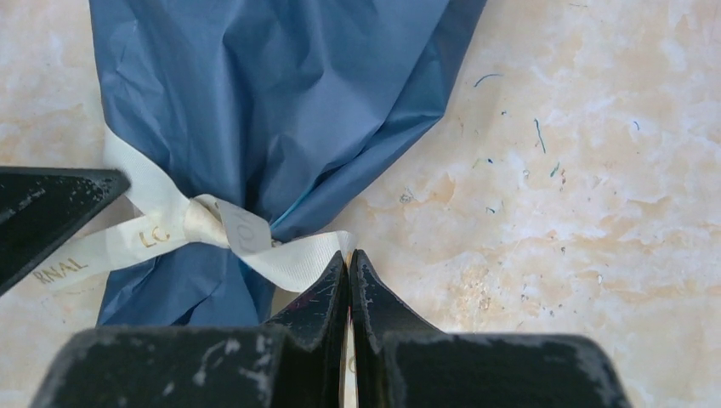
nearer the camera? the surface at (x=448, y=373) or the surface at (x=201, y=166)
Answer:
the surface at (x=448, y=373)
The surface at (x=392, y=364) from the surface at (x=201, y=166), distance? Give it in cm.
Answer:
approximately 20.4 cm
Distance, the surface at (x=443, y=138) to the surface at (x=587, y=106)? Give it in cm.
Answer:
approximately 10.3 cm
